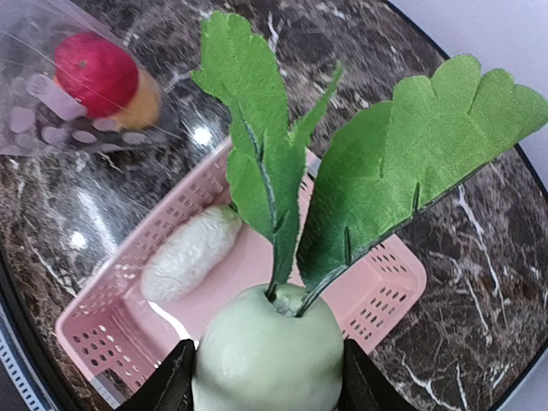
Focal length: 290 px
In camera coordinates, the spot at pixel 31,346 has a depth of twenty-nine centimetres.
Relative to the camera, the spot at pixel 479,300 sits at a depth of twenty-nine centimetres.
The spot at pixel 134,239 lies at roughly twenty-four centimetres from the camera.
